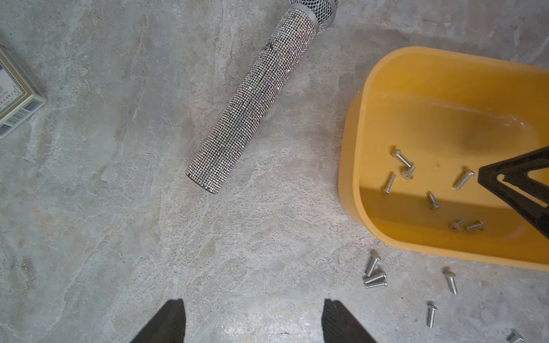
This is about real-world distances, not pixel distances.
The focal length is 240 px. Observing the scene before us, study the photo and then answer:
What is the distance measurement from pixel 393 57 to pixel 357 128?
67 millimetres

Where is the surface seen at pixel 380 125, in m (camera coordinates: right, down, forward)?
(0.115, -0.047, 0.274)

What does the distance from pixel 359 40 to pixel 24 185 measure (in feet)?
1.281

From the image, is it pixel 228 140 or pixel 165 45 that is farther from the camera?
pixel 165 45

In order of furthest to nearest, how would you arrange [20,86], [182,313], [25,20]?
[25,20] → [20,86] → [182,313]

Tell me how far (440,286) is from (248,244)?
214 millimetres

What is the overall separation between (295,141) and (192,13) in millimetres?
175

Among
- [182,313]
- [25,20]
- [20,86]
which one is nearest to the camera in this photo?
[182,313]

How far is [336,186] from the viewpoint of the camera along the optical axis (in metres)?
0.269

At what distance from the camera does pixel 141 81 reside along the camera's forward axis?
24.8 centimetres

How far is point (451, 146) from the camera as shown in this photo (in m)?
0.283

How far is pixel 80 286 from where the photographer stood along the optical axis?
0.229 meters

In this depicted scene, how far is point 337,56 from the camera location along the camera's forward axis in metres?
0.277

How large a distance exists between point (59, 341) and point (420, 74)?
43.6 centimetres

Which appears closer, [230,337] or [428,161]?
[230,337]

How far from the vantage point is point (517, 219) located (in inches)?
11.30

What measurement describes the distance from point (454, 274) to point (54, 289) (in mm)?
419

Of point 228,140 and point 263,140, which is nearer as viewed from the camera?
point 228,140

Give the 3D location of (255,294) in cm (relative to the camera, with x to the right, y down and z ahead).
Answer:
(-2.1, 12.1, 25.1)

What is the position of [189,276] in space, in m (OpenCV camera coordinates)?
(-0.090, 0.103, 0.243)

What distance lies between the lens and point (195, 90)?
255 mm

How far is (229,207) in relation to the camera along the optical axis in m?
0.253

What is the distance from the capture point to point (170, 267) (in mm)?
241
